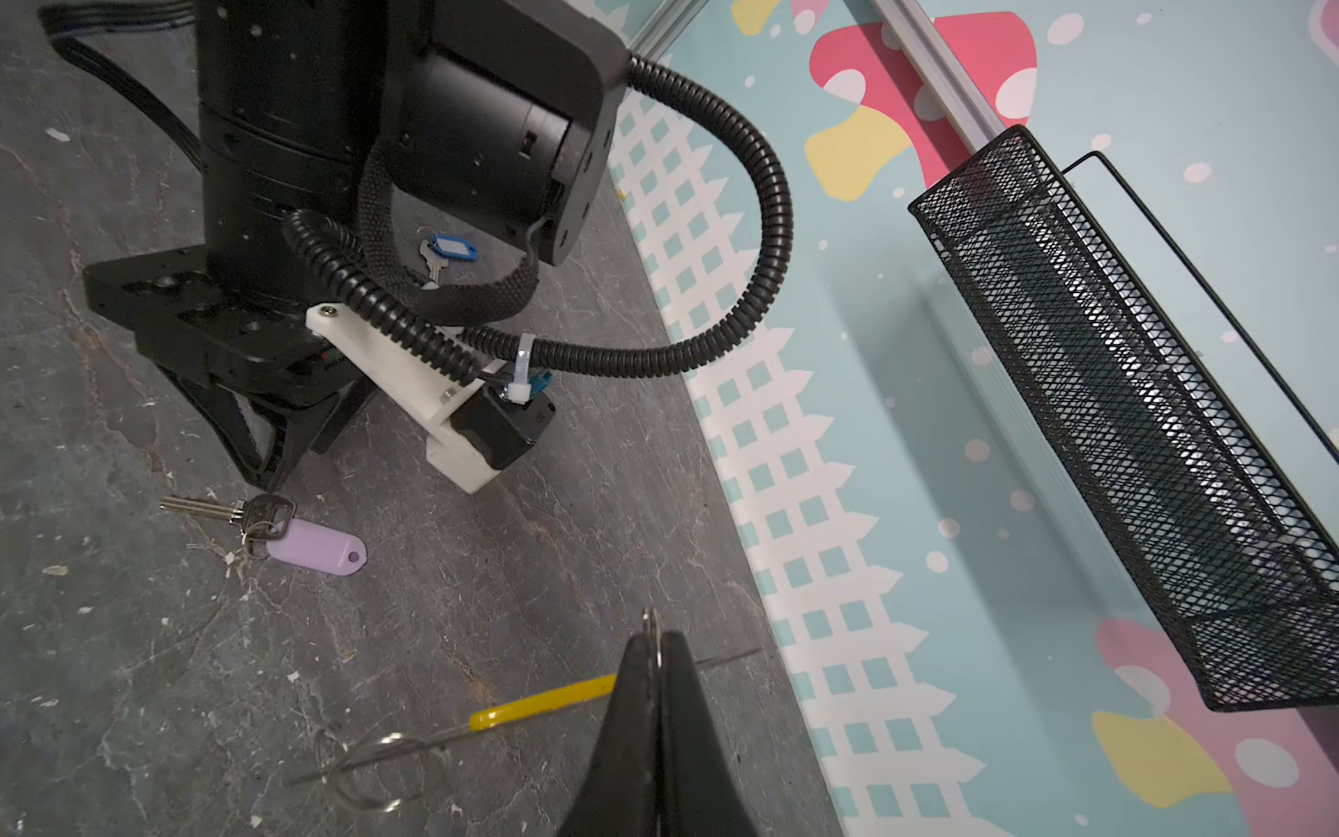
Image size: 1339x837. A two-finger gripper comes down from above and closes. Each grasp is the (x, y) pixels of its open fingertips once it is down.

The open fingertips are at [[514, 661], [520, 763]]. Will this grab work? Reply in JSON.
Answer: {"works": true}

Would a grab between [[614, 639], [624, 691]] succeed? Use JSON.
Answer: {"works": false, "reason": "misses"}

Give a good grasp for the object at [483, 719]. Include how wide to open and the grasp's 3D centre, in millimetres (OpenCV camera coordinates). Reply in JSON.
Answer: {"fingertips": [[557, 663], [568, 733]], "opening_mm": 42, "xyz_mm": [-68, 198, 334]}

